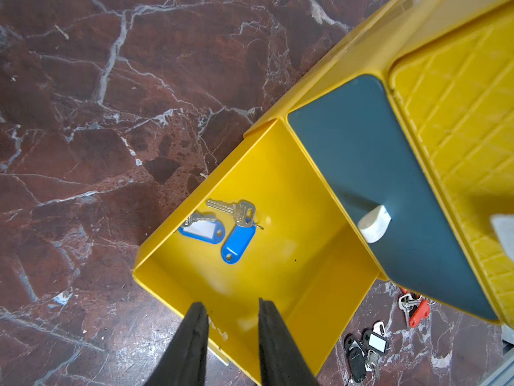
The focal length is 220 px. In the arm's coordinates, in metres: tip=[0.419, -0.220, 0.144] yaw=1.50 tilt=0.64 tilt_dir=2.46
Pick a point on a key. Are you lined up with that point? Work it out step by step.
Key: at (241, 210)
Where the gripper would land if lowered vertically: (180, 249)
Gap right in the image ≈ 0.062 m
Gap up in the image ≈ 0.033 m
Image right, in the arm's axes = (cos(yaw), sin(yaw)) = (cos(1.50), sin(1.50)) = (0.071, 0.997)
Image up, in the arm's axes = (-sin(yaw), cos(yaw)) = (-0.997, 0.071)
Move = gap right * image right + gap up * image up = 0.062 * (0.071, 0.997) + 0.033 * (-0.997, 0.071) = (-0.028, 0.064) m
New position = tip + move = (0.419, -0.220) + (-0.028, 0.064) = (0.391, -0.156) m
Distance to move = sqrt((-0.028)^2 + 0.064^2) = 0.070 m
Lined up (within 0.02 m)? 0.070 >= 0.02, so no
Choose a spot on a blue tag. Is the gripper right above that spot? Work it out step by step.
Blue tag: at (241, 236)
Where the gripper would land if lowered vertically: (180, 249)
Gap right in the image ≈ 0.062 m
Gap up in the image ≈ 0.008 m
Image right, in the arm's axes = (cos(yaw), sin(yaw)) = (cos(1.50), sin(1.50)) = (0.071, 0.997)
Image up, in the arm's axes = (-sin(yaw), cos(yaw)) = (-0.997, 0.071)
Move = gap right * image right + gap up * image up = 0.062 * (0.071, 0.997) + 0.008 * (-0.997, 0.071) = (-0.004, 0.062) m
New position = tip + move = (0.419, -0.220) + (-0.004, 0.062) = (0.415, -0.158) m
Distance to move = sqrt((-0.004)^2 + 0.062^2) = 0.062 m
Lined up (within 0.02 m)? 0.062 >= 0.02, so no
